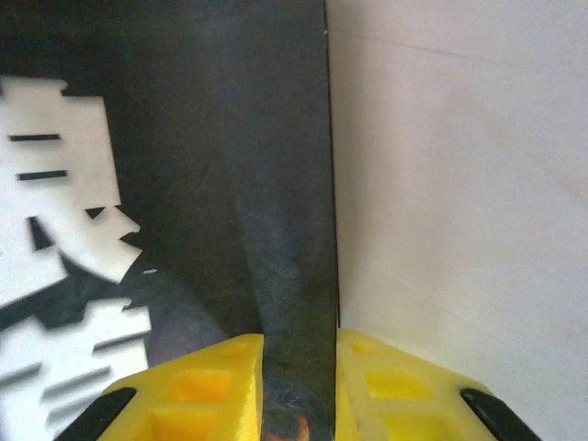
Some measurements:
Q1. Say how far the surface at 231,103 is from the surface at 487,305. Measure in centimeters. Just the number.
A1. 7.4

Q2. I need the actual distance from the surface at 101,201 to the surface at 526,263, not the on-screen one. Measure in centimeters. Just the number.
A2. 9.5

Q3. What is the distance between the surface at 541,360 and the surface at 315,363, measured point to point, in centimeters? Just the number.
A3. 5.3

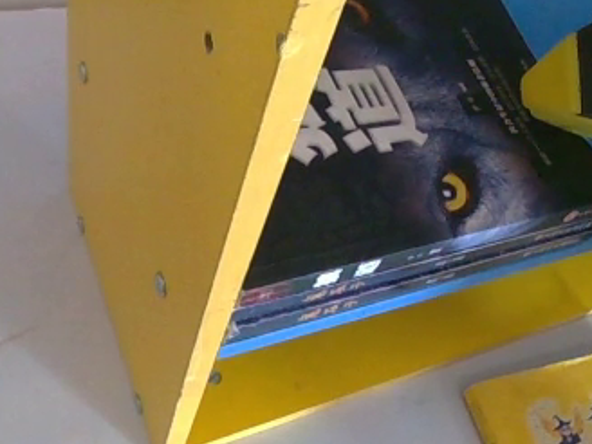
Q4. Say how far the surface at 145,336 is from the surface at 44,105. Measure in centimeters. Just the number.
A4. 24.3

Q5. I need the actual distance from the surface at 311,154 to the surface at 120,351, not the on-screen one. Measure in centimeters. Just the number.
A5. 19.8

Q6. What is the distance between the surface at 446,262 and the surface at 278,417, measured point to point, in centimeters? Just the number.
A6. 16.2

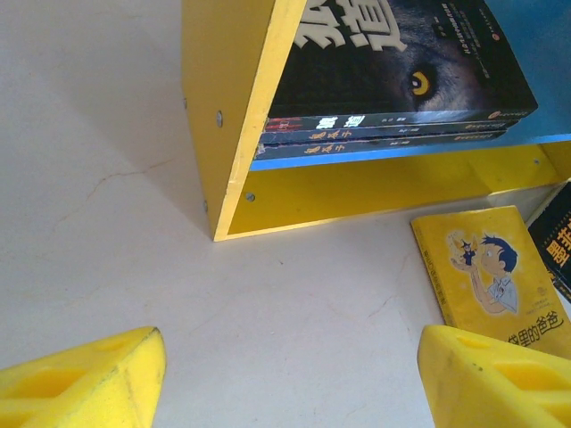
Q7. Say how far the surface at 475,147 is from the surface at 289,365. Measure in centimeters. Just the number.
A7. 24.6

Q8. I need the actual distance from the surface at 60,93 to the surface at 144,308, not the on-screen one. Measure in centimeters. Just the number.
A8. 24.1

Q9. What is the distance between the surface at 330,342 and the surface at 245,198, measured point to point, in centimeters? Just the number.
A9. 16.1

